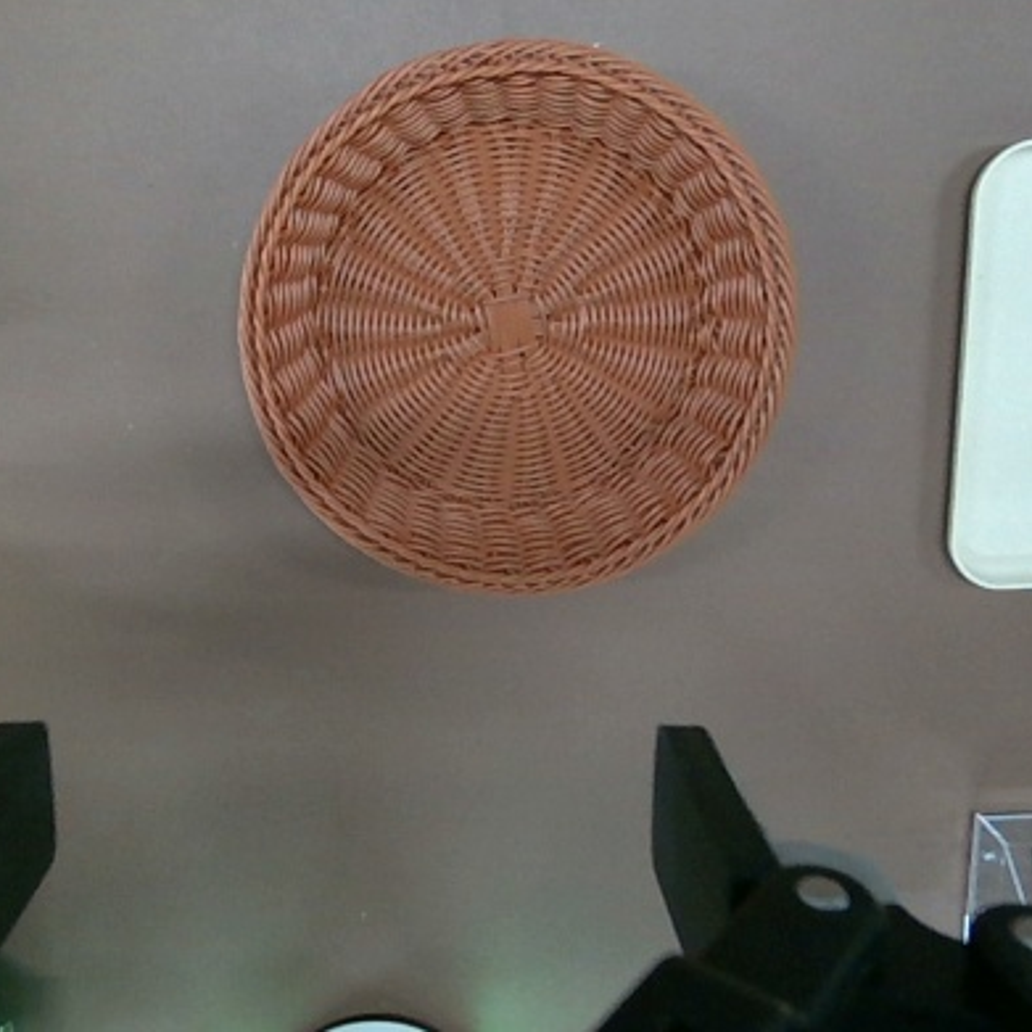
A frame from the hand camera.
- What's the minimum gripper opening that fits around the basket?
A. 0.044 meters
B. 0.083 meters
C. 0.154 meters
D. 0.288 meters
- D. 0.288 meters
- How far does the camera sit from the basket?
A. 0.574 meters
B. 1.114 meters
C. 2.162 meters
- A. 0.574 meters
